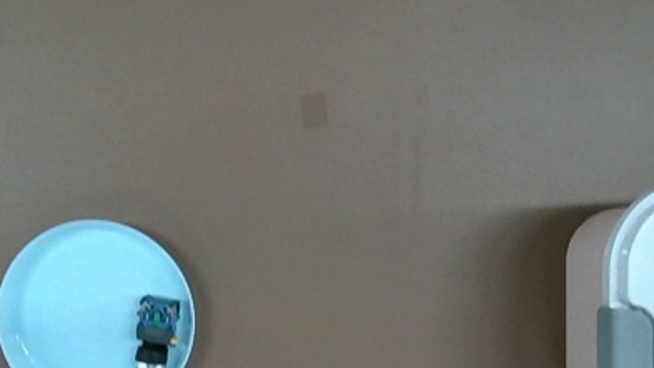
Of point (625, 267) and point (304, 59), point (625, 267) is higher.
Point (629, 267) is 15.3 centimeters above the table.
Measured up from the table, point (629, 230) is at 14.5 centimeters.
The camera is 60.0 centimeters above the table.
